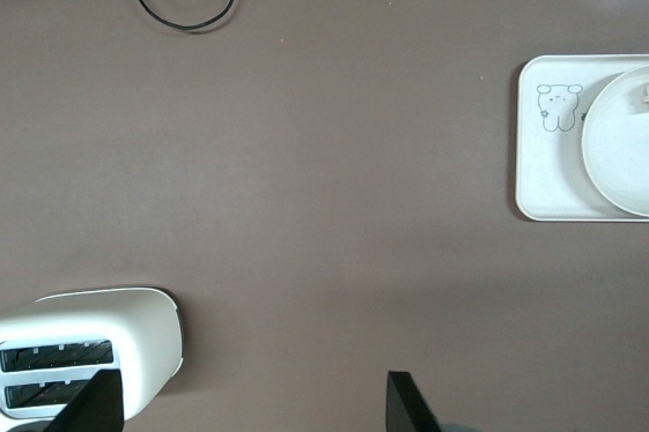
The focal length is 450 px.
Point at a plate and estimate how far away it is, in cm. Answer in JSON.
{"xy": [617, 123], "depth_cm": 59.9}
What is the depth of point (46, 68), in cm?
62.9
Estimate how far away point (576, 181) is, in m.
0.604
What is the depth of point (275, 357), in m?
0.631
